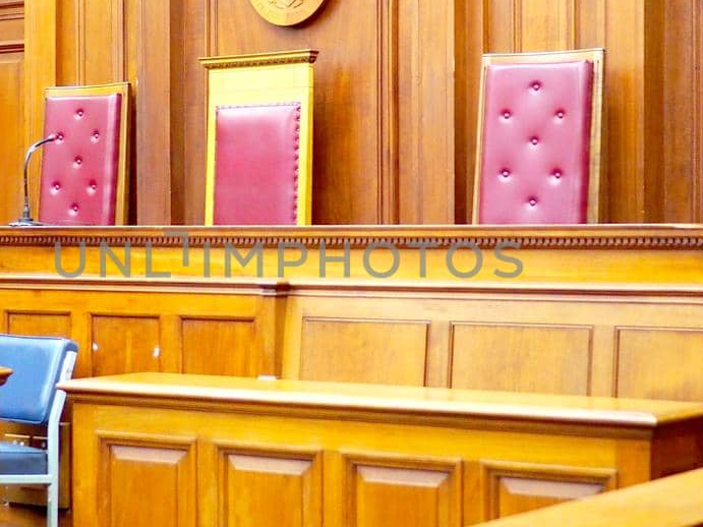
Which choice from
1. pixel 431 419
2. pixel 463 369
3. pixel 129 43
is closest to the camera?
pixel 431 419

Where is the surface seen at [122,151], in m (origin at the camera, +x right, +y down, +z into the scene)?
(-0.97, -0.48, 6.63)

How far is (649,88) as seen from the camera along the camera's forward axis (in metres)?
5.86

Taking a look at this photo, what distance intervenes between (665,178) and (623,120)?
1.03 ft

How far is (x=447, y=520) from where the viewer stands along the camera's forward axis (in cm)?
286

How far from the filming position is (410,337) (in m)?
4.05

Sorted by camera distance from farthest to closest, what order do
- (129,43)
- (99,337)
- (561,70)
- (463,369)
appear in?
1. (129,43)
2. (561,70)
3. (99,337)
4. (463,369)

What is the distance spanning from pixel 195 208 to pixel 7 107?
1.48 meters

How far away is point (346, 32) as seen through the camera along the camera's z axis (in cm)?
640

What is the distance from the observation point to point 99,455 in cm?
332

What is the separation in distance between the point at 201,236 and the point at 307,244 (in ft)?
1.25

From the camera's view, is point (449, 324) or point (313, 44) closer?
point (449, 324)

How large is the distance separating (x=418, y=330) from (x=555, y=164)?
1.81 m

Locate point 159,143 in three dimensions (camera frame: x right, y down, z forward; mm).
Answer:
(-826, -513, 6726)

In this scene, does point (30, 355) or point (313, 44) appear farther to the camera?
point (313, 44)

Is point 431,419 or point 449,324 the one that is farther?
point 449,324

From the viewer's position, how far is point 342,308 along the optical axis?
14.0 ft

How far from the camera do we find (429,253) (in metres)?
4.40

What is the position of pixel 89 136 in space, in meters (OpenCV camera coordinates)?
(-1.12, -0.54, 6.67)

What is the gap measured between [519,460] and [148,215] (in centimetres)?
417

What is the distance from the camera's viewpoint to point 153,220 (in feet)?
22.1

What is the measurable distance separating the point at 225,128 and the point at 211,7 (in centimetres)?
66

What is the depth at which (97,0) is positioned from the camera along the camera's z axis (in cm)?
692
